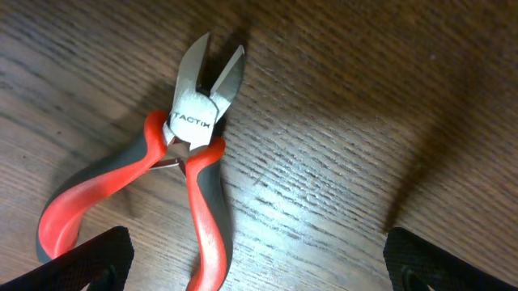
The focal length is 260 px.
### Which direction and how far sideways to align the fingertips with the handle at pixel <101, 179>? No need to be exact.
2 inches left

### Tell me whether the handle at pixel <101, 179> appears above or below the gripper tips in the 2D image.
above

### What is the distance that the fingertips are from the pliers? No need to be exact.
around 2 inches

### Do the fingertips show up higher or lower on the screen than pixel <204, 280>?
higher

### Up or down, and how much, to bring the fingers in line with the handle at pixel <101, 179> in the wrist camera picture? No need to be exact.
1 inch up

